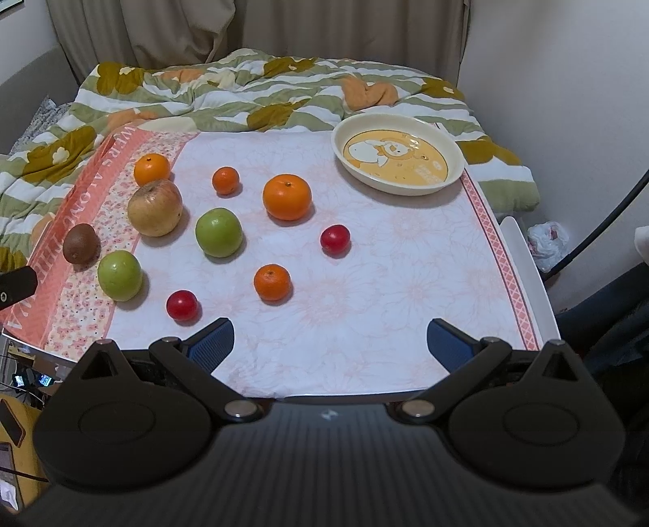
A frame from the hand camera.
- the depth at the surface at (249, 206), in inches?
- 15.0 in
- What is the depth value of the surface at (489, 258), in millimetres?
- 338 mm
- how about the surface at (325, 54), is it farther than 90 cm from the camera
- yes
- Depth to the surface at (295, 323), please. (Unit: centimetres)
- 28.7 cm
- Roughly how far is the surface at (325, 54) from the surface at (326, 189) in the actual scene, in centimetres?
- 130.6 cm
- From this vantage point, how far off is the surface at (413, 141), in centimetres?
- 48.0 cm
